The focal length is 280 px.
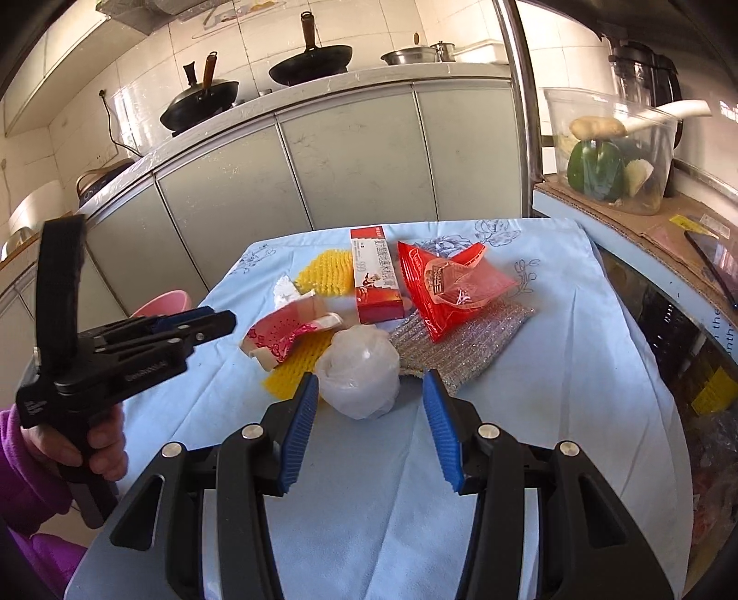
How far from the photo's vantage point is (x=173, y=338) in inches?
5.49

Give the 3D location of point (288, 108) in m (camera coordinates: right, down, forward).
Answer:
(-0.215, -0.516, 0.598)

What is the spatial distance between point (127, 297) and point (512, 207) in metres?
1.45

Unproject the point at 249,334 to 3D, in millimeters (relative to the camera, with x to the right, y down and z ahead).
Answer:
(-103, 26, 228)

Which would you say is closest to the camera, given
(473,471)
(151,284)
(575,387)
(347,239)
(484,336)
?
(473,471)

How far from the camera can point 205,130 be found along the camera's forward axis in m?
0.55

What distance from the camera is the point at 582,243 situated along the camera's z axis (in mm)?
248

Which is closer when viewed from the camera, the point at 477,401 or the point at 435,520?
the point at 435,520

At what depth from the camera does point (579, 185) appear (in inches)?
11.52

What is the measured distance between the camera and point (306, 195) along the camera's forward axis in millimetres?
751

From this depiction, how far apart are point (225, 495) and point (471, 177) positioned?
3.214ft

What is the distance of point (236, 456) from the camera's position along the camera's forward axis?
0.06m

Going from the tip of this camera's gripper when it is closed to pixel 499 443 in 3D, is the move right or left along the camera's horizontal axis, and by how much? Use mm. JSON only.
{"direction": "right", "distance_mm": 36}

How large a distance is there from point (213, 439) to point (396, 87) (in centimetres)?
86.2

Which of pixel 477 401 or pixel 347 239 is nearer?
pixel 477 401

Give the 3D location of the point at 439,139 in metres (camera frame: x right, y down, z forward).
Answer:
(0.209, -0.498, 0.738)

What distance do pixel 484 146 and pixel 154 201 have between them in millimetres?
1042

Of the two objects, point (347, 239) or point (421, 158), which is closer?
point (347, 239)

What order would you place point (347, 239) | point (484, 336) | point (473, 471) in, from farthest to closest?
point (347, 239) → point (484, 336) → point (473, 471)

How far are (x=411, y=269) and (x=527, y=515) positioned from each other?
0.20m

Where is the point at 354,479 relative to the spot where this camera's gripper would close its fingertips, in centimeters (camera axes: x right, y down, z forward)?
(-1.1, 7.0, 2.0)

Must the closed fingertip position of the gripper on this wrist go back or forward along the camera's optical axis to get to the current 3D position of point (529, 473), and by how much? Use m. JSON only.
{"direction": "back", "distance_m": 0.067}

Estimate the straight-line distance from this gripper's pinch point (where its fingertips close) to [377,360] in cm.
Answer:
3.0

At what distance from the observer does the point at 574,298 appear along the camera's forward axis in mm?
210

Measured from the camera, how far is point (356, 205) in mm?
802

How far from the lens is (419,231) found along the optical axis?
0.36m
